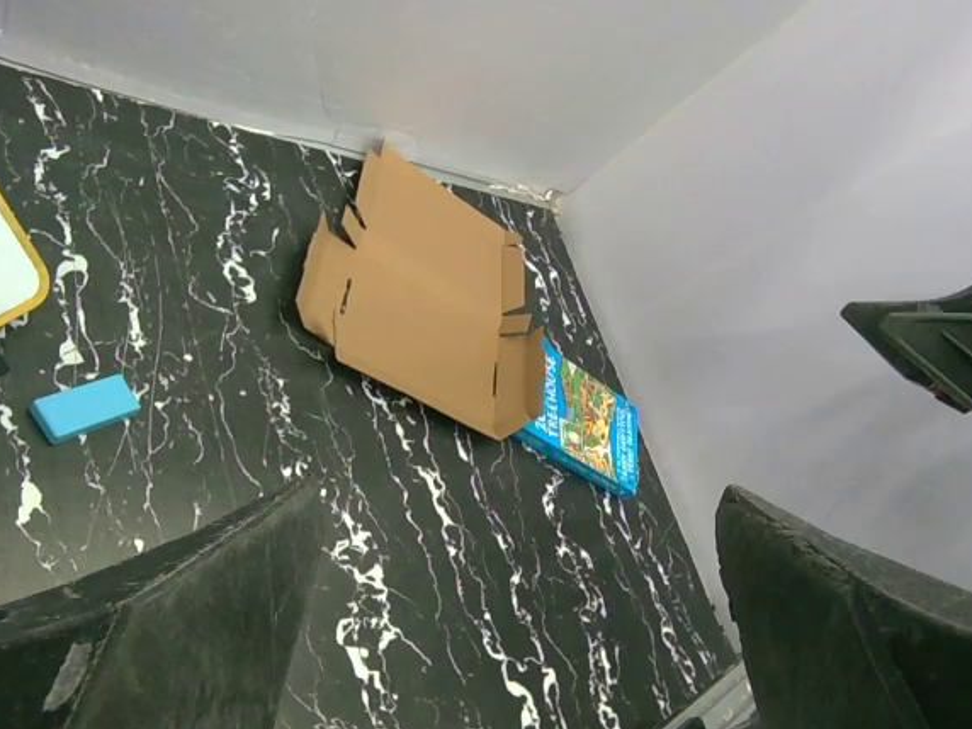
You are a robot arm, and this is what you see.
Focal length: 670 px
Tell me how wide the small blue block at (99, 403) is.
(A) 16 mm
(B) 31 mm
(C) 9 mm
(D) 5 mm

(B)

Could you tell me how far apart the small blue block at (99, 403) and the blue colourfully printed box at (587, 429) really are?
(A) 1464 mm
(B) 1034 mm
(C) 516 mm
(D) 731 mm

(C)

